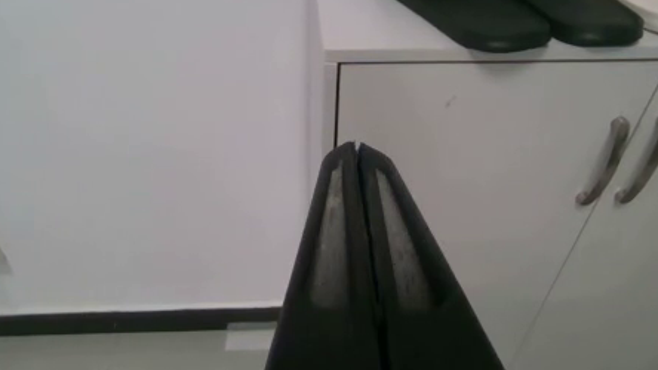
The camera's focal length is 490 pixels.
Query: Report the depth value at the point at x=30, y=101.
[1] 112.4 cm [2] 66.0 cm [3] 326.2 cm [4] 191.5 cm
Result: [2]
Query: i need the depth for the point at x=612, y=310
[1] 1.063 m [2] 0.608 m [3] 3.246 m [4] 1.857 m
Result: [2]
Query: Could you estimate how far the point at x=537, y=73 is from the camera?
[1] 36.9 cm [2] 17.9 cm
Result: [1]
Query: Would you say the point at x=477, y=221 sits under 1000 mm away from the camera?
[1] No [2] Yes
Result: [2]
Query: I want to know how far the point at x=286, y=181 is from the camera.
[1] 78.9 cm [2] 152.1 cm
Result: [1]
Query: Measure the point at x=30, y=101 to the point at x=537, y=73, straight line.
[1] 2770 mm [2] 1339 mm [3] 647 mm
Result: [3]
